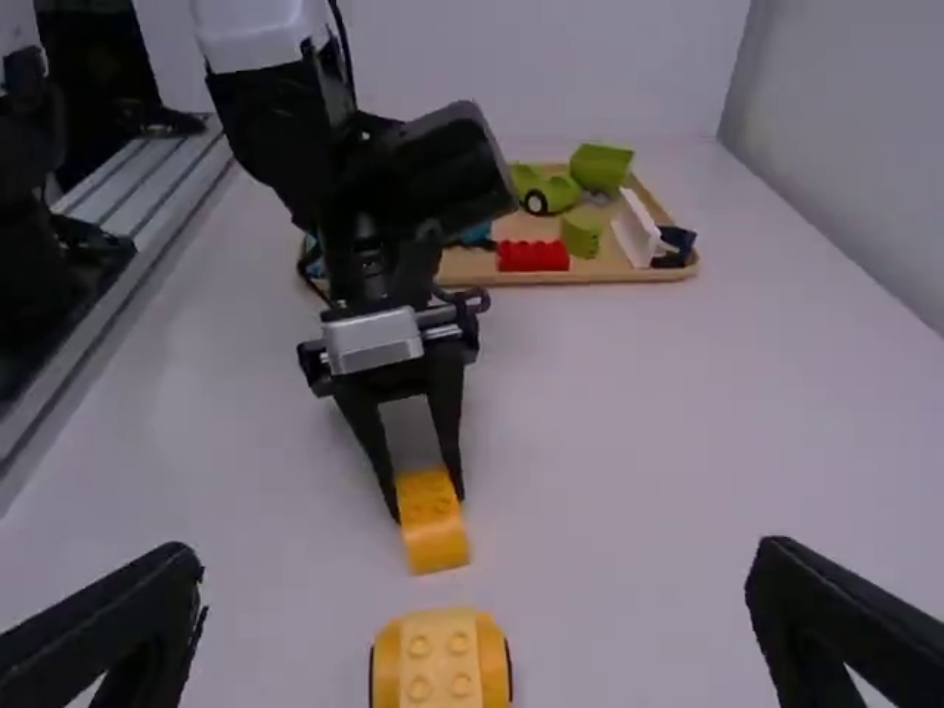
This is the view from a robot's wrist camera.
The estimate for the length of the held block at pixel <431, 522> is 5.5 centimetres.
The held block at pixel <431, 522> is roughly 3.3 centimetres across.
